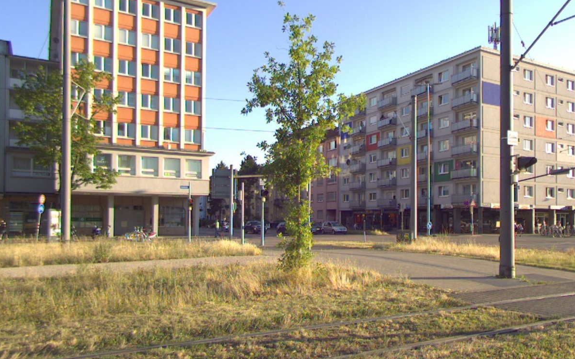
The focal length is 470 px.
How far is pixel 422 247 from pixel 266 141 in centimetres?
1096

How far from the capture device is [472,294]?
29.0 ft

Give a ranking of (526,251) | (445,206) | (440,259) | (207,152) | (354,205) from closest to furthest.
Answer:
(440,259) < (526,251) < (207,152) < (445,206) < (354,205)

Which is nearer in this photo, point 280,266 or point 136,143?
point 280,266

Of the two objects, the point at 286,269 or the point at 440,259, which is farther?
the point at 440,259

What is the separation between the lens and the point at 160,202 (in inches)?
2094

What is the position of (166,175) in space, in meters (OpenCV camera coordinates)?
(-11.61, -0.31, 46.52)

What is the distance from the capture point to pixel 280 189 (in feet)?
33.8

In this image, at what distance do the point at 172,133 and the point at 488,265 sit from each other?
129 feet

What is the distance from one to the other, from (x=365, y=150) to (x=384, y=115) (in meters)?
7.27

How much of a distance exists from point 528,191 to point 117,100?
48079mm

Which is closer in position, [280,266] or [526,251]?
[280,266]

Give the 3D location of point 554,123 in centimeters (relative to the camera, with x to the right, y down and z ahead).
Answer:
(3500, -709, 6069)

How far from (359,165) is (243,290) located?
66004mm

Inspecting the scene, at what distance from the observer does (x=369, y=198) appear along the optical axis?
7222 cm

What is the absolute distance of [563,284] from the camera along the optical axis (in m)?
10.1

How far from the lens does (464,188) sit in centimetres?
5625

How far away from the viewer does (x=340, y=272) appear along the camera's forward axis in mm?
10439

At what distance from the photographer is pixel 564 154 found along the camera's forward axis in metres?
61.3

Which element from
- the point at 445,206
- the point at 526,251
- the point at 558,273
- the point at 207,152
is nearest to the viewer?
the point at 558,273

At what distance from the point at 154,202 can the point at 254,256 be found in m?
35.4

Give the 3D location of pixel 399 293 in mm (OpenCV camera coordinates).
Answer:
(2115, 2061, 8744)

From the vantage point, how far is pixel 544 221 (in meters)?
63.2
